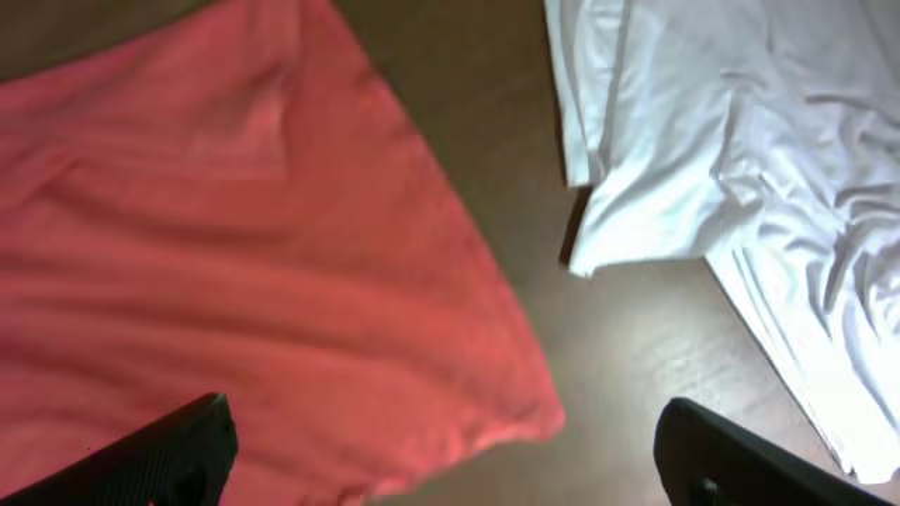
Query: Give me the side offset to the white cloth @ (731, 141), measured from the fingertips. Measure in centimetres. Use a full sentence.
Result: The TCP must translate sideways to align with the white cloth @ (731, 141), by 21.5 centimetres to the right.
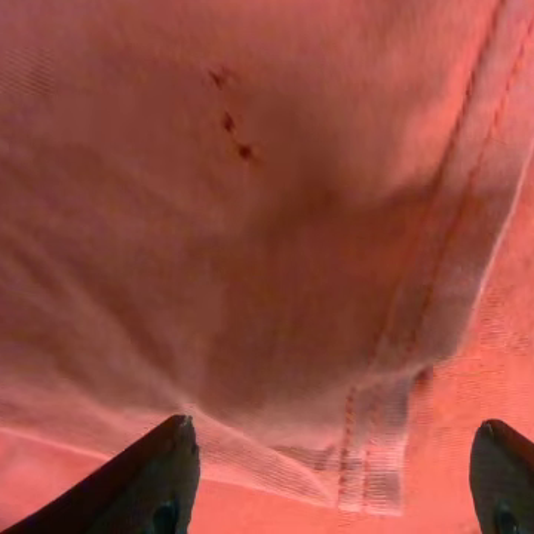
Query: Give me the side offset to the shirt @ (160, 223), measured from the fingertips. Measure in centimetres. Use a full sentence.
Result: The TCP must translate sideways to align with the shirt @ (160, 223), by 3.8 centimetres to the left.
